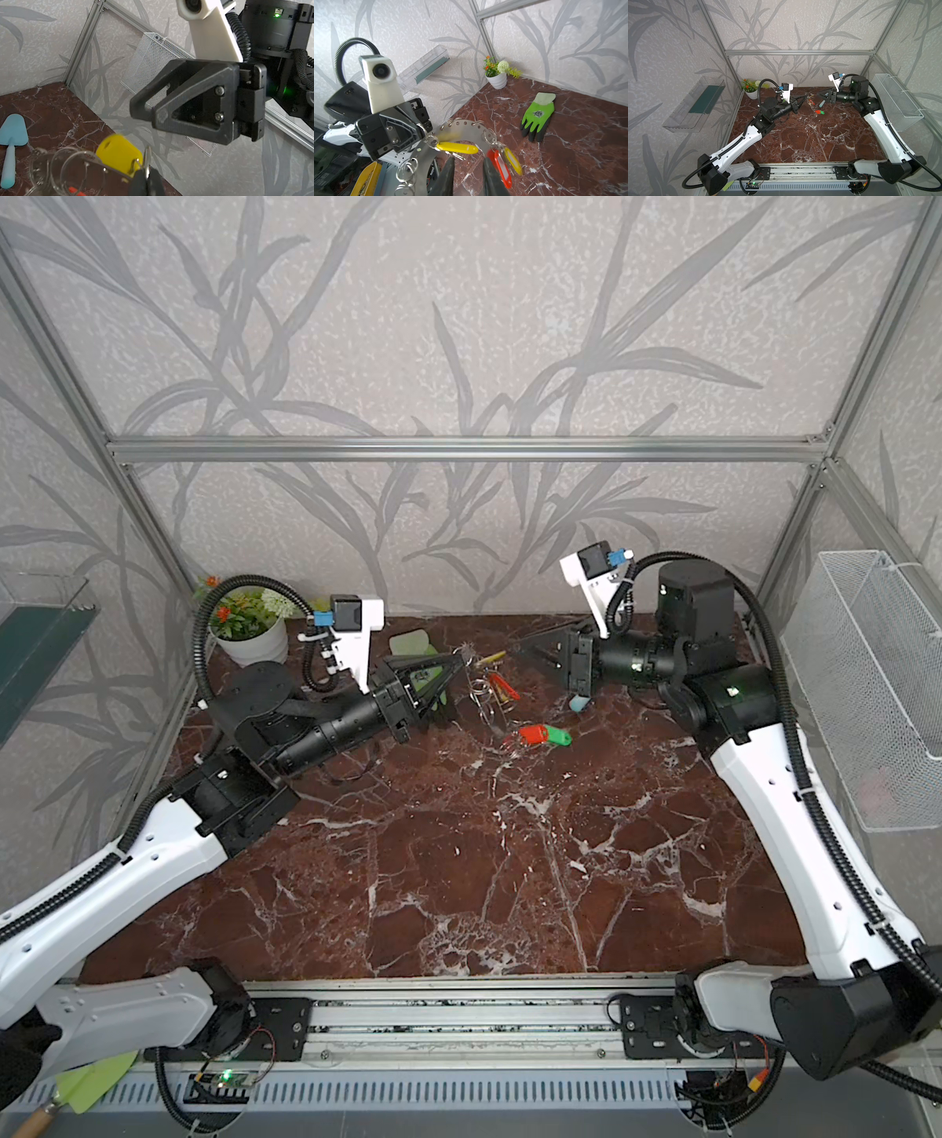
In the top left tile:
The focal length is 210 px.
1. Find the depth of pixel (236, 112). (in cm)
20.2
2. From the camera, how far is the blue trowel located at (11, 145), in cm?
52.8
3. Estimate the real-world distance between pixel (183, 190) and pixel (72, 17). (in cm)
70.3
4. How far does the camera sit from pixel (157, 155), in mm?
825
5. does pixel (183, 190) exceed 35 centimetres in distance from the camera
Yes.
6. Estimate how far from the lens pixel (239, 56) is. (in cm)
19.9
